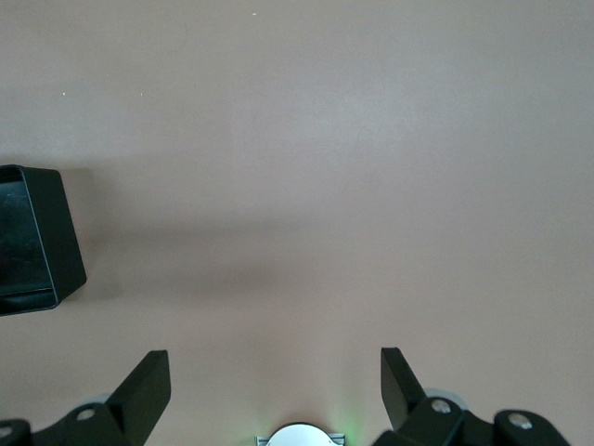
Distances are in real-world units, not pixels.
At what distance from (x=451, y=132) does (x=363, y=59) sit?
201 mm

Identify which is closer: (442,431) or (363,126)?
(442,431)

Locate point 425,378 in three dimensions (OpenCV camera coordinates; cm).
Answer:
(25.5, 31.1, 72.1)

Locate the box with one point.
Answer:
[37, 242]

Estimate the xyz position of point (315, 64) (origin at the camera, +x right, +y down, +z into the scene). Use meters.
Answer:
(0.027, -0.276, 0.619)

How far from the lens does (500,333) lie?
2.301ft

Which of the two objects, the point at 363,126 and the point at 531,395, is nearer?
the point at 363,126

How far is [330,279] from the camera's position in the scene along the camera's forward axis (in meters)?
0.69

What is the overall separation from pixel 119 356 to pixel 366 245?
543 millimetres

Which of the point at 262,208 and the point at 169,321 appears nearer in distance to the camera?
the point at 262,208

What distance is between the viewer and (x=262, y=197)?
66.2cm

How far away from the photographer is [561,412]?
0.73 metres

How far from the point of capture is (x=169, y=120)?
2.095 ft

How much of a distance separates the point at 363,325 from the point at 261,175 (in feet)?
1.15

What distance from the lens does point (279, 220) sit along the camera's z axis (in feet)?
2.19

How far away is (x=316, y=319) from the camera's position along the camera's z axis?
0.70m

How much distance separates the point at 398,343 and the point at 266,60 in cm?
58.3

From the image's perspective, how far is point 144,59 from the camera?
621 millimetres
